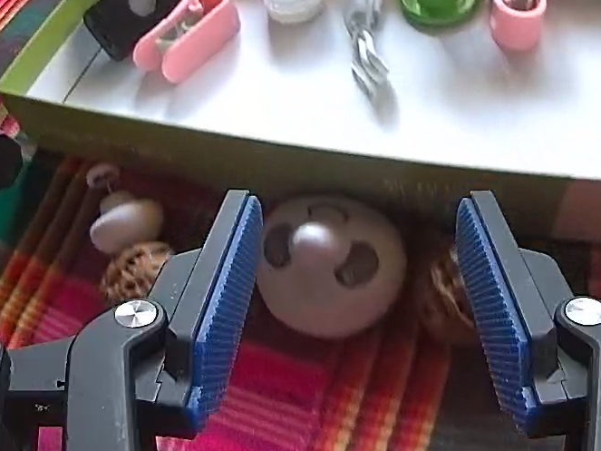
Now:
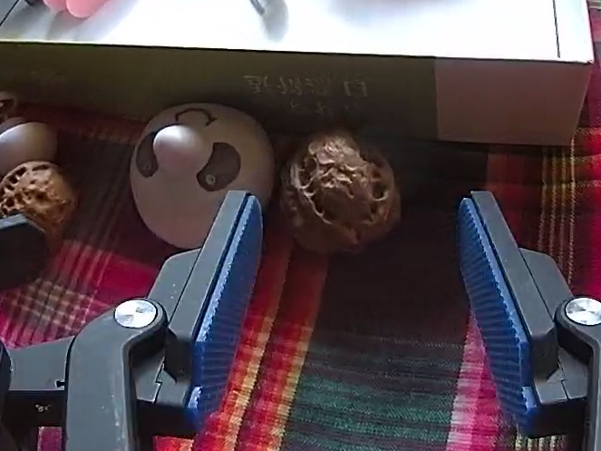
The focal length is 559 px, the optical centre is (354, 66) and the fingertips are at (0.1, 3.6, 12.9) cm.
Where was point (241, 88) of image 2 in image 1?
[358, 176]
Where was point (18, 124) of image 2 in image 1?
[127, 202]
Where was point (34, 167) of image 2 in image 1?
[153, 250]
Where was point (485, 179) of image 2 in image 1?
[589, 276]
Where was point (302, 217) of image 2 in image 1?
[441, 315]
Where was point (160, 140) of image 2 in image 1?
[300, 237]
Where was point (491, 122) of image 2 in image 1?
[600, 226]
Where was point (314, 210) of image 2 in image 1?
[456, 311]
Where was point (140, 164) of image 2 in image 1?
[269, 254]
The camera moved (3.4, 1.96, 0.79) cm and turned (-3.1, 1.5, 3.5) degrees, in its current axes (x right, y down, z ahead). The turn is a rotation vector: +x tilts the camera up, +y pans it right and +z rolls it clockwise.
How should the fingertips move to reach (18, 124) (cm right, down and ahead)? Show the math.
Same point in image 1: (127, 202)
Lens distortion: too large to triangulate
Estimated depth ≈ 15.4 cm
Right of the camera ≈ -10.7 cm
Down from the camera ≈ 1.9 cm
Offset = (right, down, depth) − fingertips = (-10.7, 1.9, 15.4) − (0.1, 3.6, 12.9) = (-10.8, -1.7, 2.5) cm
Between the fingers? no
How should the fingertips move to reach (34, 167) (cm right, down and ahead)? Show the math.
Same point in image 1: (153, 250)
Lens distortion: too large to triangulate
Estimated depth ≈ 14.2 cm
Right of the camera ≈ -9.3 cm
Down from the camera ≈ 3.0 cm
Offset = (right, down, depth) − fingertips = (-9.3, 3.0, 14.2) − (0.1, 3.6, 12.9) = (-9.4, -0.6, 1.3) cm
Between the fingers? no
